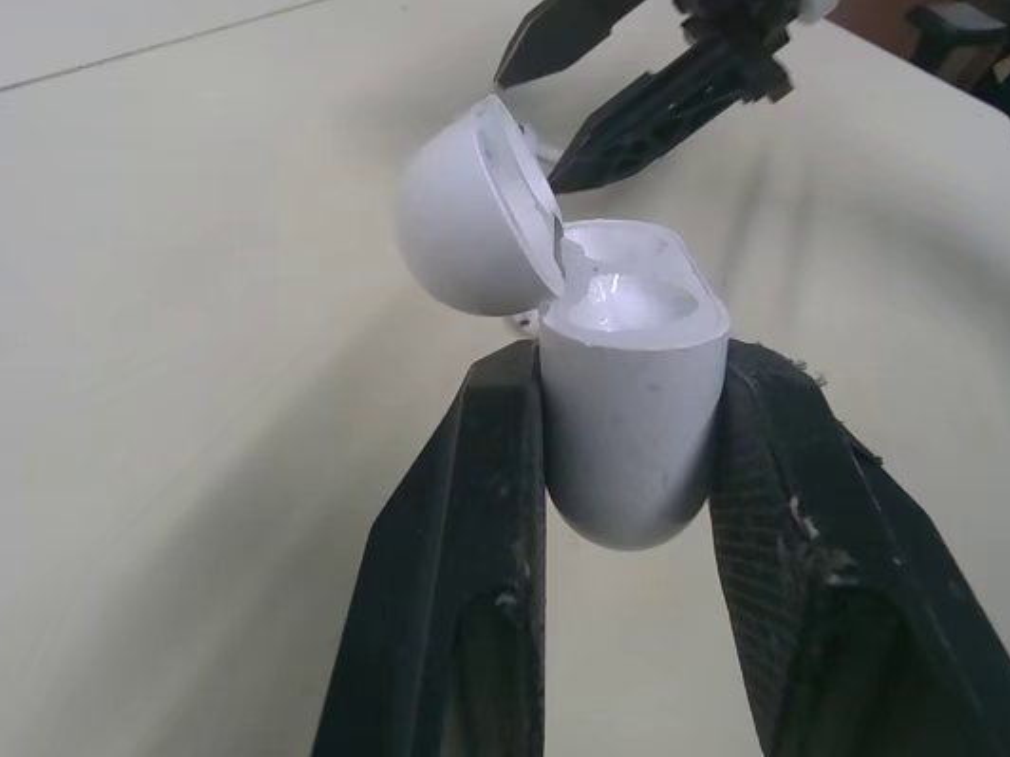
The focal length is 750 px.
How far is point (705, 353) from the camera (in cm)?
7.6
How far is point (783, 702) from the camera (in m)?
0.066
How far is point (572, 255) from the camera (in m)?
0.086
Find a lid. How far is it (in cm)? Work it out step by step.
Position in the image: (479, 221)
Opposite edges: (441, 131), (512, 313)
Span in pixels = √((512 - 441)² + (313 - 131)²) = 195 px
Real span ≈ 2.1 cm
Depth = focal length · real span / span in pixels = 750 · 2.1 / 195 = 8.1 cm
